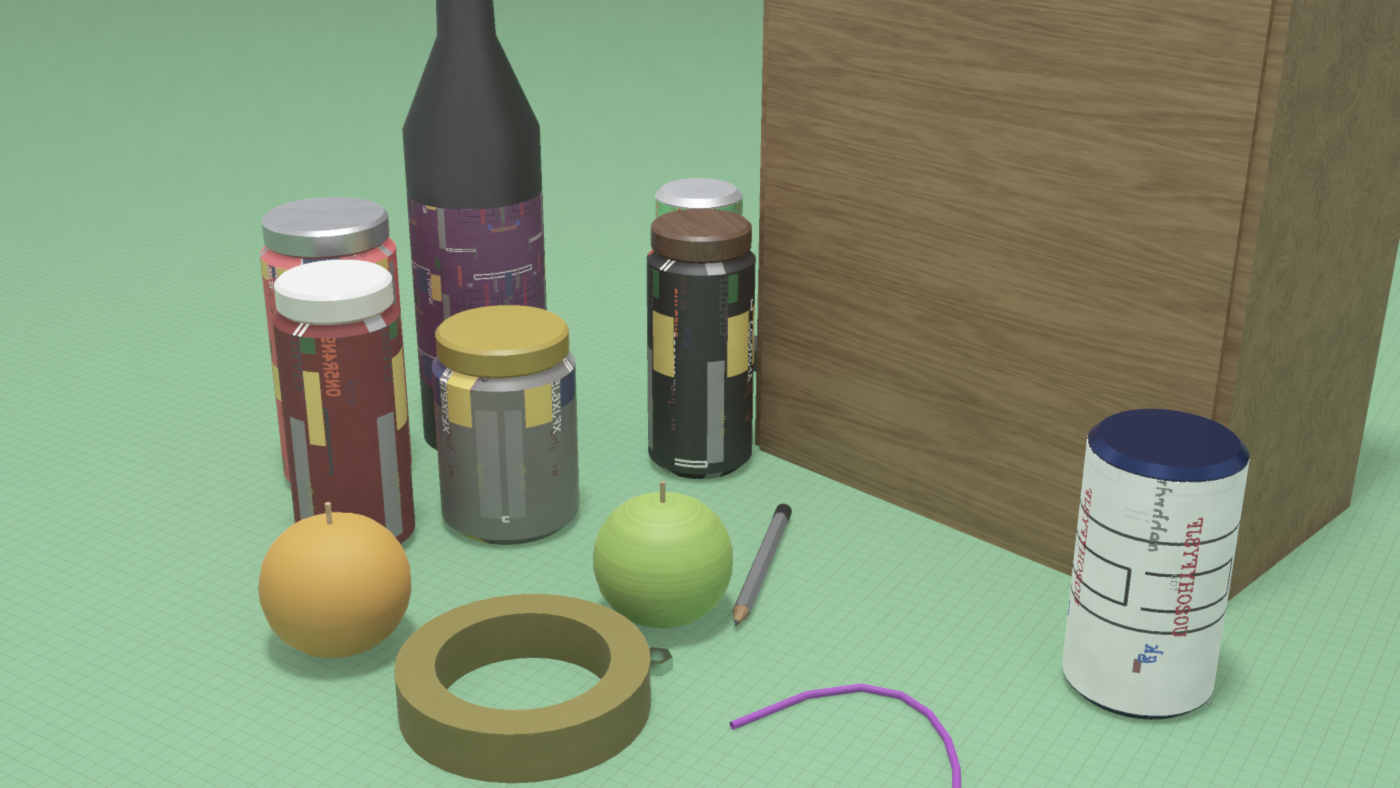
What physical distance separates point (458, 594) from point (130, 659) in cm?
15.4

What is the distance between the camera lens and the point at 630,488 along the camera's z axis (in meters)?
0.898

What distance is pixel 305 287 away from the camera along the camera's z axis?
2.531 feet

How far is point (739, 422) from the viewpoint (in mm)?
899

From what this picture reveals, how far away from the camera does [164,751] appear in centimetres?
67.4

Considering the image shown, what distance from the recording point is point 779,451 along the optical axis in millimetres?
933

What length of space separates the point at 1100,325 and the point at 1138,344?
21 mm

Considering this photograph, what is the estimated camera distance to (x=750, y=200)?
141.1 cm

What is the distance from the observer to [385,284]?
78.0cm

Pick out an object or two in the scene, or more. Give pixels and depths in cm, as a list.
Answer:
- jar [700,342]: 87.0 cm

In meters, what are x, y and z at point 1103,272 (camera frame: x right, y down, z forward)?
(0.187, -0.056, 0.747)

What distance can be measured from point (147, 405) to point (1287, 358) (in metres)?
0.667

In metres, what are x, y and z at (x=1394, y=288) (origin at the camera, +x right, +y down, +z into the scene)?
(0.522, -0.079, 1.208)

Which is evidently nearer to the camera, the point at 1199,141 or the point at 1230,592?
the point at 1199,141

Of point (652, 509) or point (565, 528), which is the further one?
point (565, 528)

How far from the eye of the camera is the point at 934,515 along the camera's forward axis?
2.832ft

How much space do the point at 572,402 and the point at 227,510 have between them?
0.204 meters
